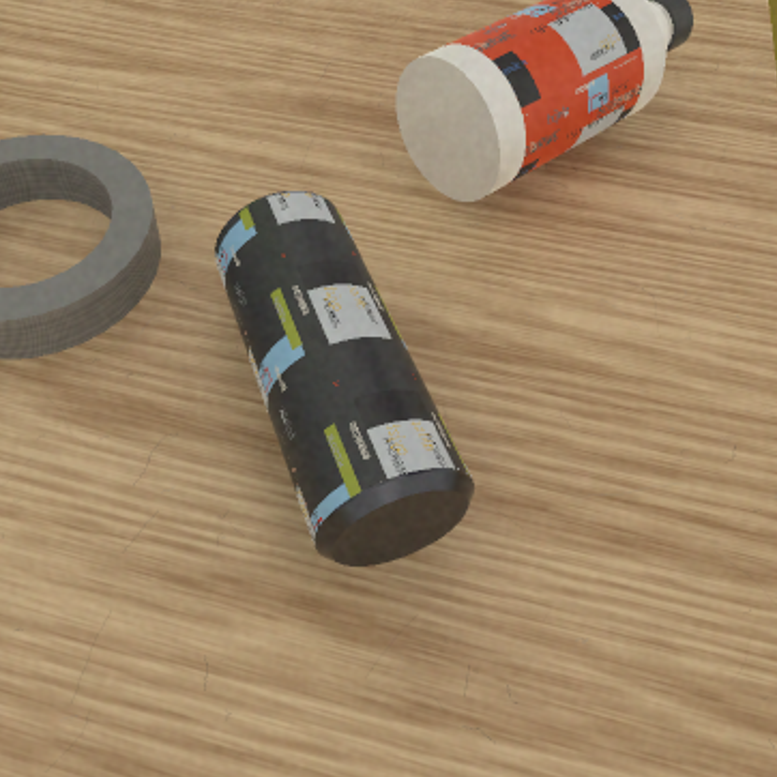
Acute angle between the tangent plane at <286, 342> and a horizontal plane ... 38 degrees
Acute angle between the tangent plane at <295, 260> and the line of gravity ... 82 degrees
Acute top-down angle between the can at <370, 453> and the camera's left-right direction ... 69 degrees
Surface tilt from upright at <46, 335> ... 0 degrees
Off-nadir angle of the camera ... 35 degrees
